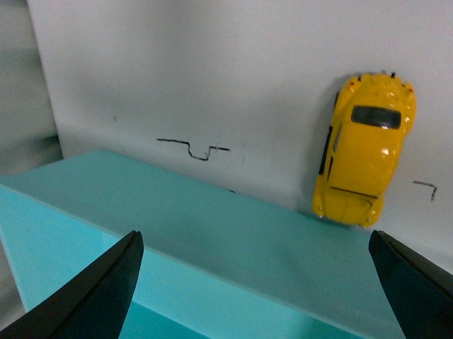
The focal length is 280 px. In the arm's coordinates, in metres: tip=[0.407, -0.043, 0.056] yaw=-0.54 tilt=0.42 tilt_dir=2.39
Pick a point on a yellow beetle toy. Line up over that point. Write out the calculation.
Yellow beetle toy: at (365, 147)
Where the gripper would land: (308, 135)
Gap right in the image ≈ 0.038 m
Gap up in the image ≈ 0.007 m (measured parallel to the ground, though from here the point appears below the landing spot)
Image right, in the arm's axes = (cos(yaw), sin(yaw)) = (cos(-0.54), sin(-0.54)) = (0.858, -0.514)
Image up, in the arm's axes = (-sin(yaw), cos(yaw)) = (0.514, 0.858)
Move = gap right · image right + gap up · image up = 0.038 · (0.858, -0.514) + 0.007 · (0.514, 0.858) = (0.036, -0.014) m
Target = tip + move = (0.407, -0.043) + (0.036, -0.014) = (0.443, -0.057) m
Length of the move = √(0.036² + (-0.014)²) = 0.039 m
Lined up to begin with (within 0.02 m)? 0.039 ≥ 0.02, so no
